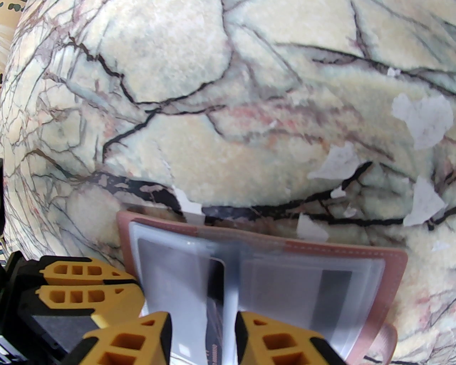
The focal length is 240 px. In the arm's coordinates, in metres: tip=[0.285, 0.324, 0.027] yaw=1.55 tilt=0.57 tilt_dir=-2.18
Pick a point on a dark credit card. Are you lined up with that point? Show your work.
Dark credit card: at (214, 285)
Where the gripper would land: (233, 278)
Offset right in the image ≈ -0.009 m
Offset up in the image ≈ -0.006 m
Image right, in the arm's axes = (cos(yaw), sin(yaw)) = (cos(1.55), sin(1.55)) = (0.021, 1.000)
Image up, in the arm's axes = (-sin(yaw), cos(yaw)) = (-1.000, 0.021)
Move = offset right × image right + offset up × image up = -0.009 × (0.021, 1.000) + (-0.006) × (-1.000, 0.021) = (0.006, -0.009) m
Target = tip + move = (0.285, 0.324) + (0.006, -0.009) = (0.291, 0.315) m
Length of the move = √(0.006² + (-0.009)²) = 0.011 m
Lined up (within 0.02 m)? 0.011 < 0.02, so yes
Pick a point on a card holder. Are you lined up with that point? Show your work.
Card holder: at (391, 265)
Where the gripper would land: (233, 278)
Offset right in the image ≈ 0.077 m
Offset up in the image ≈ 0.015 m
Image right, in the arm's axes = (cos(yaw), sin(yaw)) = (cos(1.55), sin(1.55)) = (0.021, 1.000)
Image up, in the arm's axes = (-sin(yaw), cos(yaw)) = (-1.000, 0.021)
Move = offset right × image right + offset up × image up = 0.077 × (0.021, 1.000) + 0.015 × (-1.000, 0.021) = (-0.013, 0.077) m
Target = tip + move = (0.285, 0.324) + (-0.013, 0.077) = (0.272, 0.401) m
Length of the move = √((-0.013)² + 0.077²) = 0.078 m
Lined up (within 0.02 m)? 0.078 ≥ 0.02, so no
